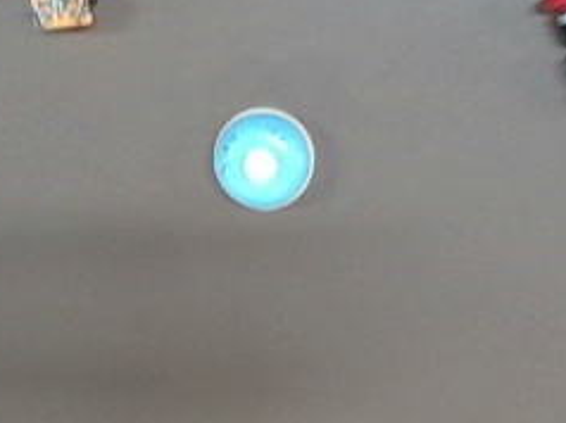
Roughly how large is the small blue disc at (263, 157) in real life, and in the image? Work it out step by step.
Actual size ≈ 6.2 cm
Endpoints: (263, 108), (263, 210)
Size in pixels = 210 - 108 = 102 px
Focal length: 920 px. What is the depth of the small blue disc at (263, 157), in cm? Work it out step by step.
Distance = focal length × actual size / size in pixels = 920 × 6.2 / 102 = 55.9 cm
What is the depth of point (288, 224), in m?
0.60
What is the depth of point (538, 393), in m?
0.62
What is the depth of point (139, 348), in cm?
62.6
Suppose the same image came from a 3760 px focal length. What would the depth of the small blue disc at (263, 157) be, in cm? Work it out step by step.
Distance = focal length × actual size / size in pixels = 3760 × 6.2 / 102 = 228.5 cm
